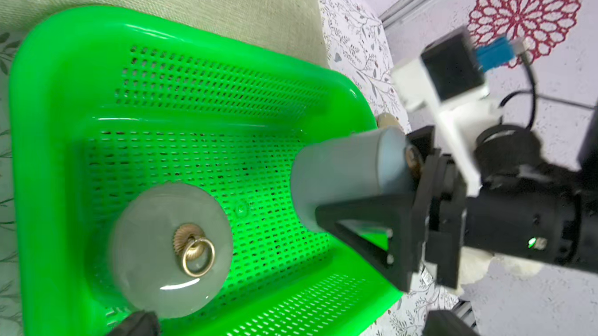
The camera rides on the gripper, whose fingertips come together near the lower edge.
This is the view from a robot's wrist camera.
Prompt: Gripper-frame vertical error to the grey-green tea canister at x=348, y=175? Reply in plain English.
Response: Move 2.4 cm down.

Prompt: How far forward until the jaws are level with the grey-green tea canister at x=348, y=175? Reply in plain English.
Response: Estimated 13.0 cm.

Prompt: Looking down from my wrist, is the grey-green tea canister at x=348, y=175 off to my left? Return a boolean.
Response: false

